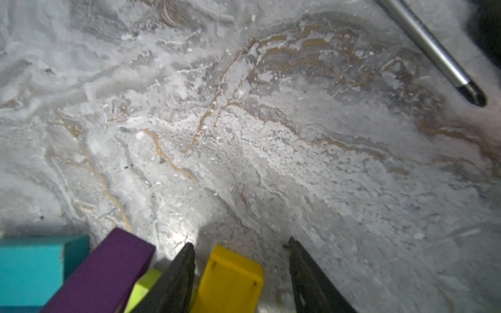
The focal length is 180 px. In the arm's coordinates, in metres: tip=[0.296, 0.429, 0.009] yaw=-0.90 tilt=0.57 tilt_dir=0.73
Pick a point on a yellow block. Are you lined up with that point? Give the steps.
Yellow block: pixel (230, 279)
Where the gripper would land: (243, 252)
Gap right in the picture ≈ -0.006 m
Gap up in the picture ≈ -0.006 m
Picture right, in the arm's axes = (cos(yaw), sin(yaw)) = (cos(-0.90), sin(-0.90)) = (0.622, -0.783)
Picture up, in the arm's axes = (-sin(yaw), cos(yaw)) = (0.783, 0.622)
Move = gap right * picture right + gap up * picture up = -0.006 * (0.622, -0.783) + (-0.006) * (0.783, 0.622) = (-0.008, 0.001) m
Target = tip + move = (0.296, 0.429) + (-0.008, 0.001) = (0.288, 0.430) m
Distance to move = sqrt((-0.008)^2 + 0.001^2) = 0.008 m
Lined up (within 0.02 m)? 0.008 < 0.02, so yes
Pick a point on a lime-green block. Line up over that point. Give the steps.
Lime-green block: pixel (141, 287)
Where the gripper would land: (243, 252)
Gap right in the picture ≈ -0.049 m
Gap up in the picture ≈ -0.011 m
Picture right, in the arm's axes = (cos(yaw), sin(yaw)) = (cos(-0.90), sin(-0.90)) = (0.622, -0.783)
Picture up, in the arm's axes = (-sin(yaw), cos(yaw)) = (0.783, 0.622)
Move = gap right * picture right + gap up * picture up = -0.049 * (0.622, -0.783) + (-0.011) * (0.783, 0.622) = (-0.039, 0.032) m
Target = tip + move = (0.296, 0.429) + (-0.039, 0.032) = (0.257, 0.461) m
Distance to move = sqrt((-0.039)^2 + 0.032^2) = 0.050 m
Lined up before the move (within 0.02 m)? 0.050 >= 0.02, so no
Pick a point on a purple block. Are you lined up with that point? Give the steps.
Purple block: pixel (103, 274)
Where the gripper would land: (243, 252)
Gap right in the picture ≈ -0.068 m
Gap up in the picture ≈ -0.006 m
Picture right, in the arm's axes = (cos(yaw), sin(yaw)) = (cos(-0.90), sin(-0.90)) = (0.622, -0.783)
Picture up, in the arm's axes = (-sin(yaw), cos(yaw)) = (0.783, 0.622)
Move = gap right * picture right + gap up * picture up = -0.068 * (0.622, -0.783) + (-0.006) * (0.783, 0.622) = (-0.047, 0.050) m
Target = tip + move = (0.296, 0.429) + (-0.047, 0.050) = (0.249, 0.479) m
Distance to move = sqrt((-0.047)^2 + 0.050^2) = 0.069 m
Lined up (within 0.02 m)? 0.069 >= 0.02, so no
